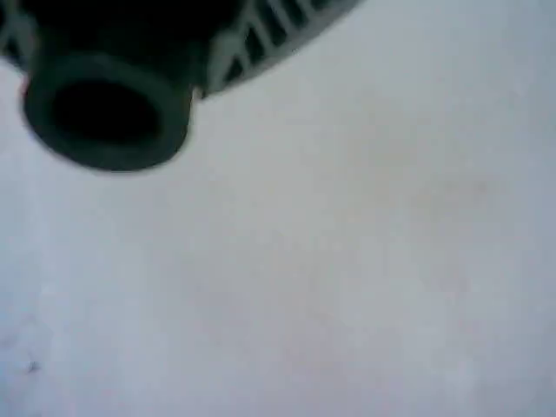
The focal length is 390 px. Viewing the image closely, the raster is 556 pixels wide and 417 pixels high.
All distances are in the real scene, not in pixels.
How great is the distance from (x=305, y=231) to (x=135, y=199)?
10.4cm

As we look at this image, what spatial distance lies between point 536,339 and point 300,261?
11.3cm

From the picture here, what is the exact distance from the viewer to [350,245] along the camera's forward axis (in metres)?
0.20

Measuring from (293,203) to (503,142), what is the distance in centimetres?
10.1

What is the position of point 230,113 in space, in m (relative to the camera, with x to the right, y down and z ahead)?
(-0.023, -0.048, 0.214)

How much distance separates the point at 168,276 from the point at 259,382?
0.259 feet

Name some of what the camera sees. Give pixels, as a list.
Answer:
- black sleeve (105, 108)

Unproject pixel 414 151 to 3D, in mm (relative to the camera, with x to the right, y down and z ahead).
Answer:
(68, -24, 189)

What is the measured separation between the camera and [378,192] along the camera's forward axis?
0.20 metres

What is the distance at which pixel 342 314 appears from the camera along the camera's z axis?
0.667 ft

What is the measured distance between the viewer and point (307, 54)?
0.659ft

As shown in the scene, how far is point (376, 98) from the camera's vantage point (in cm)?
19.3

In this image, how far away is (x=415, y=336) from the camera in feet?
0.64

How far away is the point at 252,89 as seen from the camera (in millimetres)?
210

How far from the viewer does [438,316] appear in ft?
0.62
